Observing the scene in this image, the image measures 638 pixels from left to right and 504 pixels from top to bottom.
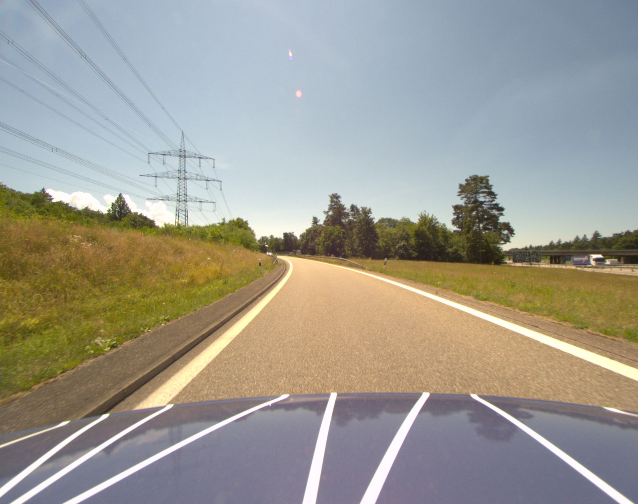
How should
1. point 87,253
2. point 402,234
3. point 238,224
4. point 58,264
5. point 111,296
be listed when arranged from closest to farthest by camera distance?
point 58,264 < point 111,296 < point 87,253 < point 402,234 < point 238,224

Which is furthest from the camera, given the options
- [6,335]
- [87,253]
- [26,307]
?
[87,253]

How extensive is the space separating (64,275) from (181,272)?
225 inches

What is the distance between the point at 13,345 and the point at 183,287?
20.0ft

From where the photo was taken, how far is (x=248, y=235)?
62194 mm

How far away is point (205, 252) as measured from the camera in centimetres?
1983

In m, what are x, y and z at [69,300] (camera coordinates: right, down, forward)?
(-6.20, 1.22, 7.21)

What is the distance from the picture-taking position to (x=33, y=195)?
263 ft

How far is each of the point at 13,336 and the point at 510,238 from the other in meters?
73.4

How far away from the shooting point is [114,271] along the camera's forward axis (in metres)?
9.59

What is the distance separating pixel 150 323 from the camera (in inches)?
252

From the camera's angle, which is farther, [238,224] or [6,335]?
[238,224]

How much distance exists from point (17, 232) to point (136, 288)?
10.5 ft

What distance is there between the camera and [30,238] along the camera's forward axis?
8377 mm

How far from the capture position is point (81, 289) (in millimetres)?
7968

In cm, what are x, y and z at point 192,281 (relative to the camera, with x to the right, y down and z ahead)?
(-531, 126, 1196)

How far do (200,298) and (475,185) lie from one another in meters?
53.4

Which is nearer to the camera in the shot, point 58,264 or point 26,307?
point 26,307

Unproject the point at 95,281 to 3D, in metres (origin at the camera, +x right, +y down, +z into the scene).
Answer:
(-6.66, 0.88, 8.63)

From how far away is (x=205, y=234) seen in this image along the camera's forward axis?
1832 inches

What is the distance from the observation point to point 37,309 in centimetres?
578

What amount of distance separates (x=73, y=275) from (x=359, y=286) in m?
9.90

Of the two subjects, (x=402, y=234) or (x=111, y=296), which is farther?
(x=402, y=234)
